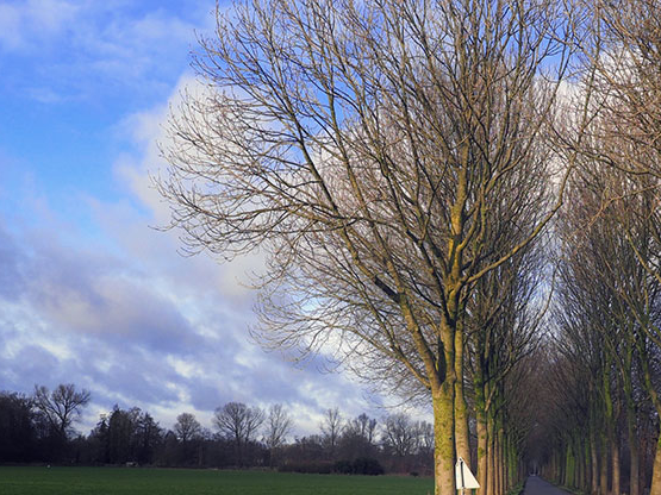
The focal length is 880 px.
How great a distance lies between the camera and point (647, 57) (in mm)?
15536

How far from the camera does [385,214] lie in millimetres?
21853

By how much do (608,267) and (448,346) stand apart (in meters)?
10.5

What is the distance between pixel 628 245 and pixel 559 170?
5139mm

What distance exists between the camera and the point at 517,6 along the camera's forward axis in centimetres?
1888

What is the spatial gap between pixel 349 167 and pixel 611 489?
3249cm

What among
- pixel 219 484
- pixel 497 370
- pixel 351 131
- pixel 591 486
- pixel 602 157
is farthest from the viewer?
pixel 219 484

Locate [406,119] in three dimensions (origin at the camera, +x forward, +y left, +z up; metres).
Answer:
(18.84, -1.66, 2.76)

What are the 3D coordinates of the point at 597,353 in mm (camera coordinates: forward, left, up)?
(40275, -12546, -5021)

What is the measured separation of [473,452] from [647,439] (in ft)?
34.7

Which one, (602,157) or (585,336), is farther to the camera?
(585,336)

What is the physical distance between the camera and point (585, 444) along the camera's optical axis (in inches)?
2297

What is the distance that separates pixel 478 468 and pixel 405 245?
12.3 m

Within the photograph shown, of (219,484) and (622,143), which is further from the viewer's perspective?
(219,484)

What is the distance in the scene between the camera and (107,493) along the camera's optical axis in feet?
189

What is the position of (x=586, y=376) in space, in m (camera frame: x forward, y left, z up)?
(47.58, -14.20, -7.17)

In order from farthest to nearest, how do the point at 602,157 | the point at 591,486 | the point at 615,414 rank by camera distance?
1. the point at 591,486
2. the point at 615,414
3. the point at 602,157

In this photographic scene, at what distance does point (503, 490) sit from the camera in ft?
144

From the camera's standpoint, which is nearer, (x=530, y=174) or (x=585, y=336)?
(x=530, y=174)

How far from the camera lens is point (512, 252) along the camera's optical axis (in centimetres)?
2062

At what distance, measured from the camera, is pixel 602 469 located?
50692 mm

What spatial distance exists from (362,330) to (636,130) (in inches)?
376

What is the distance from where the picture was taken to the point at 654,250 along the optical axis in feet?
80.9
